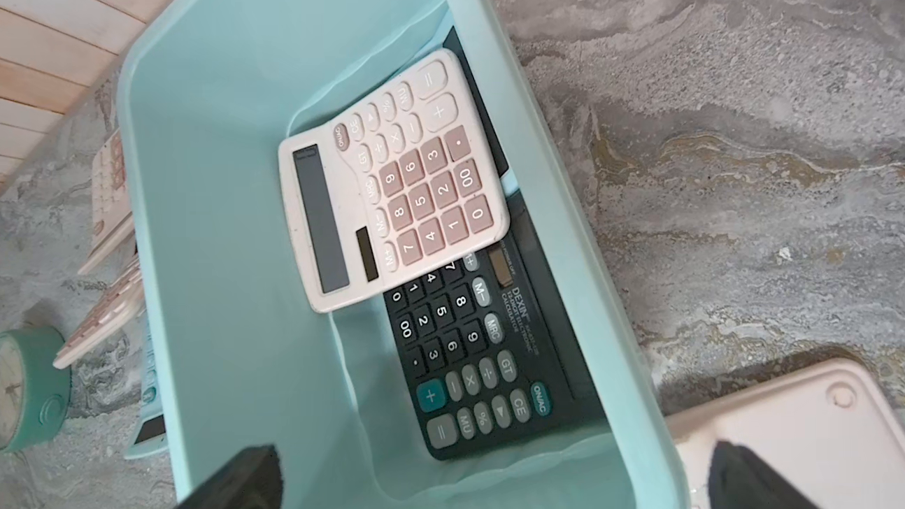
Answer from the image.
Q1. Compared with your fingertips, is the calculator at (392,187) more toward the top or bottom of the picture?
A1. The calculator at (392,187) is nearer the top of the picture than the fingertips.

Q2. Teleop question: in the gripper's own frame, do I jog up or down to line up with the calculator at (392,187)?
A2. Go down.

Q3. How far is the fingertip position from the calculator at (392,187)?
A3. It measures 219mm.

